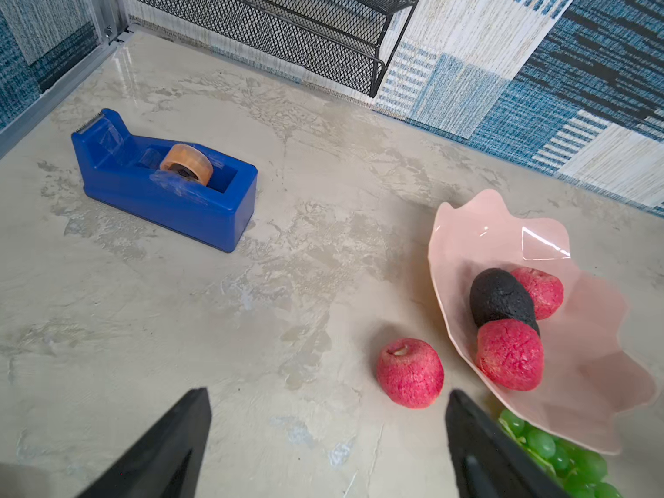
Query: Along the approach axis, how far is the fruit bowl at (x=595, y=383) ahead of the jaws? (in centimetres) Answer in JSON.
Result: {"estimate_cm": 13.7}
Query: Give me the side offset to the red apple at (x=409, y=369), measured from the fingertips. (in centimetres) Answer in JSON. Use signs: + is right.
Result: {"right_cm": 6.9}
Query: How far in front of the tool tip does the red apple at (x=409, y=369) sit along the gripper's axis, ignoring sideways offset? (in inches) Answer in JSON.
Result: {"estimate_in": 4.1}
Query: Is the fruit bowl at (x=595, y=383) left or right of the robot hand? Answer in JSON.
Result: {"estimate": "right"}
